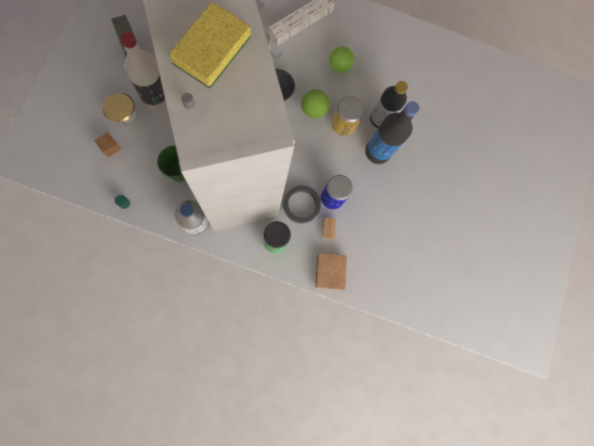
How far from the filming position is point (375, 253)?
1.26 m

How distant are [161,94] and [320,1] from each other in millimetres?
551

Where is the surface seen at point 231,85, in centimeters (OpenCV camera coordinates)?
(-10.3, -21.7, 71.9)

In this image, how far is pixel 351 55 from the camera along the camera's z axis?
1.29m

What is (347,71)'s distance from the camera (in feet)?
4.31

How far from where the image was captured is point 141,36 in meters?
1.31

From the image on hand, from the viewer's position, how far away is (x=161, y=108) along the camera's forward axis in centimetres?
126.7

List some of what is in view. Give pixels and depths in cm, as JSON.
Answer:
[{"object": "bottle", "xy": [144, 73], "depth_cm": 108.4}, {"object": "can", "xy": [336, 192], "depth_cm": 115.2}]

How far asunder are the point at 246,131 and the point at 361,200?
632mm

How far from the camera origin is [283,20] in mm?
1319

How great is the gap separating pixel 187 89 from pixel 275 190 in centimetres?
31.6

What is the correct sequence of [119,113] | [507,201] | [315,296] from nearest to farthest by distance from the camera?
[119,113]
[507,201]
[315,296]

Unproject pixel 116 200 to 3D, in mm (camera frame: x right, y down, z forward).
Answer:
(-463, -57, 1184)

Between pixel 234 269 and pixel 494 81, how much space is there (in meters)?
1.13

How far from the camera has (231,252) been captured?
1.23 metres

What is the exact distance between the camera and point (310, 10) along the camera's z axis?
1.33 m

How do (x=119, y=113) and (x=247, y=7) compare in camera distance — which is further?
(x=119, y=113)

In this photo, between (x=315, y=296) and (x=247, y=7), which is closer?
(x=247, y=7)
